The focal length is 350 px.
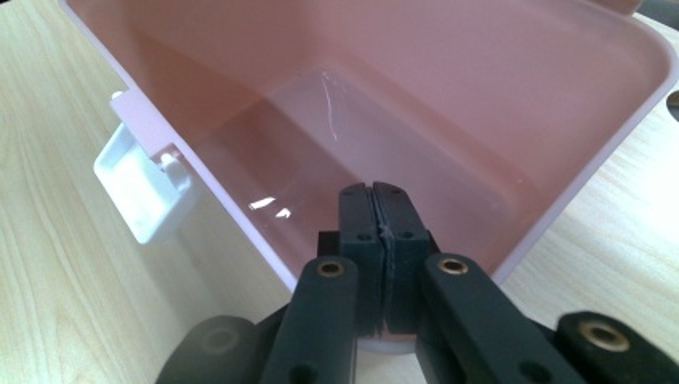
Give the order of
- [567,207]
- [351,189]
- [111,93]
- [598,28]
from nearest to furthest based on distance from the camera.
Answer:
[351,189], [598,28], [567,207], [111,93]

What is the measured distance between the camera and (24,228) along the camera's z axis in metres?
0.24

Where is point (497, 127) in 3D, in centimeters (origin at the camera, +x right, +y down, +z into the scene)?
(10.0, -4.1, 22.0)

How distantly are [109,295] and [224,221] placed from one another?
3.18 inches

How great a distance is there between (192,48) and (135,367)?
0.19 metres

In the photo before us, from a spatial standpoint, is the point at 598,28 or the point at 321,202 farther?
the point at 321,202

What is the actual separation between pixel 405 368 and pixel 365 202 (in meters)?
0.13

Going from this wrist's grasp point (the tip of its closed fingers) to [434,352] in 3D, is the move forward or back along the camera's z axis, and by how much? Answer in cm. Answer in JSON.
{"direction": "back", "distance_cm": 4.4}

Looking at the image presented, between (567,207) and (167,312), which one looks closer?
(167,312)

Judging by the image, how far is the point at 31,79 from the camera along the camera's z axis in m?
0.32

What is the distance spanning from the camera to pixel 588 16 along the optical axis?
15.0 cm

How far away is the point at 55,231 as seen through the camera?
236 millimetres

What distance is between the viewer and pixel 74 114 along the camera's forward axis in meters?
0.29

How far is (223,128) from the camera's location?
0.881 ft

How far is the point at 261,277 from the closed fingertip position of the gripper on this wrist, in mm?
125

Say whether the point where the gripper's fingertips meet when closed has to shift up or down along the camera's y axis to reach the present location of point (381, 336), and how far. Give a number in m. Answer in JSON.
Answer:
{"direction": "down", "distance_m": 0.028}

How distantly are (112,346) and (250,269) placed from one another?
3.40 inches

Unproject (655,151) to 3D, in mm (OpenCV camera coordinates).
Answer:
(230, -29, 250)

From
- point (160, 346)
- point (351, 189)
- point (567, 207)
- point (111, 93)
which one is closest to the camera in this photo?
point (351, 189)

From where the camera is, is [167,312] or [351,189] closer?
[351,189]

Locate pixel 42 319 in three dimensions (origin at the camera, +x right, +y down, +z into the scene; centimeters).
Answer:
(-17.7, 7.6, 20.6)

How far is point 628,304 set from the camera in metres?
0.20

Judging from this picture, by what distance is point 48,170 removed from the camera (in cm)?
26.3

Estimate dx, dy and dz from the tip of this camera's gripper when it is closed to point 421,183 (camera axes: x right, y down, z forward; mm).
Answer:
(48, -12, 128)

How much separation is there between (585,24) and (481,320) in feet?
0.53

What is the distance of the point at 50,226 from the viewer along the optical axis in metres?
0.24

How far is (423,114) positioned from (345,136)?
0.06m
